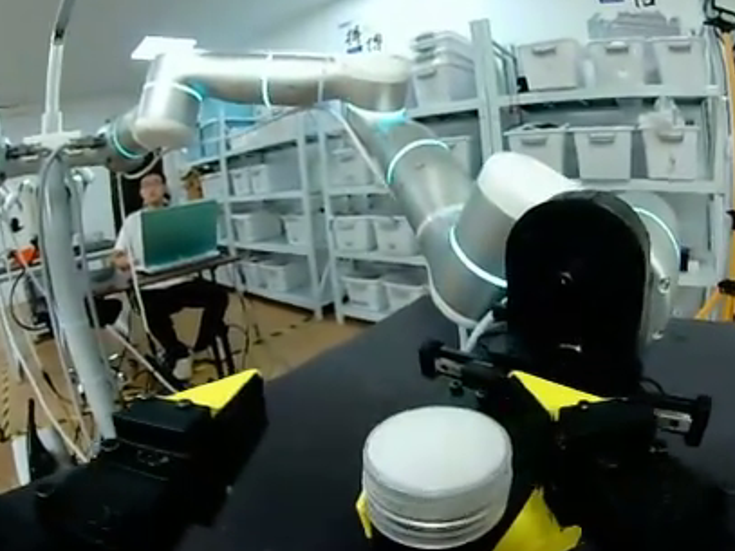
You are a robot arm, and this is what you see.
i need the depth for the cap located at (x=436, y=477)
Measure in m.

0.082 meters.

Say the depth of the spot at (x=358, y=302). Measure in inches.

94.6 inches.

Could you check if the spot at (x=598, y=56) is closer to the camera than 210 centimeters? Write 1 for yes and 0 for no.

1

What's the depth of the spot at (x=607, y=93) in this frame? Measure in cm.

130.8 centimeters.

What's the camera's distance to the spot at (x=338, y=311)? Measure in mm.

2533 millimeters.

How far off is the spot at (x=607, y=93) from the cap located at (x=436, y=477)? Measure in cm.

182.6 centimeters.

